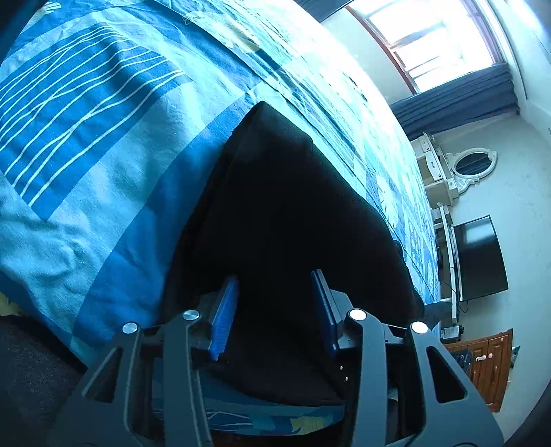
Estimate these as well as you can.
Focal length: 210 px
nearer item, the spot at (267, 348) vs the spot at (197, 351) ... the spot at (197, 351)
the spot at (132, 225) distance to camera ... 94 mm
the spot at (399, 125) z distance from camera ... 1271 mm
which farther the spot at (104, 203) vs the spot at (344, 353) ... the spot at (104, 203)
